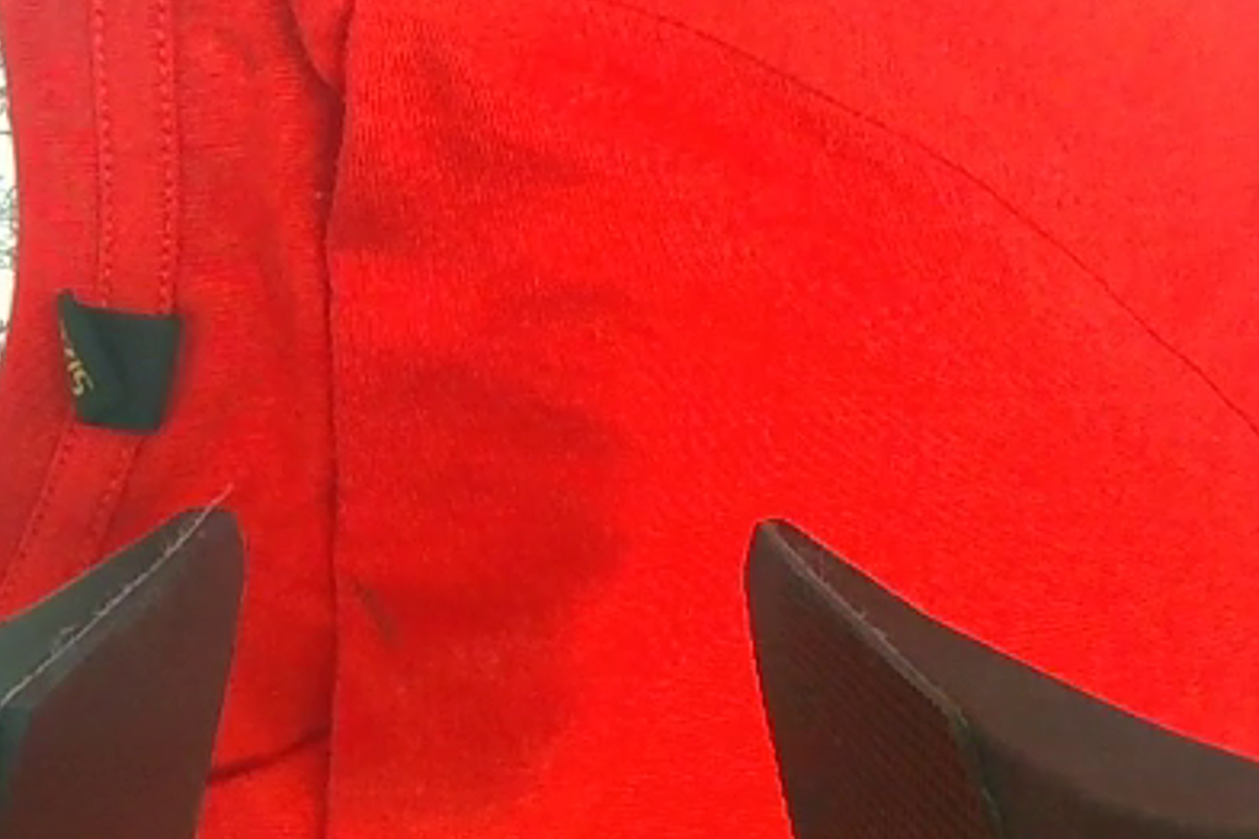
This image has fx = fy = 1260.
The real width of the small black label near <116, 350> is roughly 0.014 m.
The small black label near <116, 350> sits 0.170 m from the camera.
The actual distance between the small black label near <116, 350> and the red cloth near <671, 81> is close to 0.082 m.
